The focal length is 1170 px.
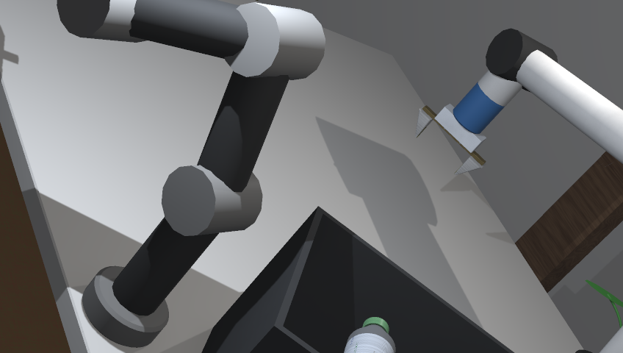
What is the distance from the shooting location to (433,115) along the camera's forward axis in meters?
1.874

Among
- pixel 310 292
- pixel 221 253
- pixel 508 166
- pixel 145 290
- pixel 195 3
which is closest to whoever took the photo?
pixel 195 3

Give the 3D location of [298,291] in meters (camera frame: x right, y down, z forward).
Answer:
(-0.015, 0.136, 1.380)

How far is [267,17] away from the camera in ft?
3.784

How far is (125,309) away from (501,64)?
0.761 meters

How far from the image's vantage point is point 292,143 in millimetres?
1942

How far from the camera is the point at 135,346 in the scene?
130.6 centimetres

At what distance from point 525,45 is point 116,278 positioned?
2.513 ft

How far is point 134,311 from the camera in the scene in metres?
1.297

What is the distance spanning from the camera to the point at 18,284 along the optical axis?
239.4 centimetres

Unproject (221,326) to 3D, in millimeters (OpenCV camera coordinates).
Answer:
(-106, 178, 1377)

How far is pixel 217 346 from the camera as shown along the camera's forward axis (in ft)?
4.315

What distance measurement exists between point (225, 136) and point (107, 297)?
23.9cm

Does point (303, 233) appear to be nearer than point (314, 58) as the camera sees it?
No

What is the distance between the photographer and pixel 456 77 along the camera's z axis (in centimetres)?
377.1

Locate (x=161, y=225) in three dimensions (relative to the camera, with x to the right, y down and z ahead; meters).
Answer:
(-0.162, 0.053, 1.262)

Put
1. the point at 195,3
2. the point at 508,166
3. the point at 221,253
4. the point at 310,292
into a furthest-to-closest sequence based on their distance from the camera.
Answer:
the point at 508,166, the point at 221,253, the point at 310,292, the point at 195,3

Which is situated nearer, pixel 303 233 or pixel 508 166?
pixel 303 233

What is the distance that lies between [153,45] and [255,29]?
29.71 inches

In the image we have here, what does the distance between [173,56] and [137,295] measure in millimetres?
697

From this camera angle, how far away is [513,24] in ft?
11.995

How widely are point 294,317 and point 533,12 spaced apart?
7.971 ft
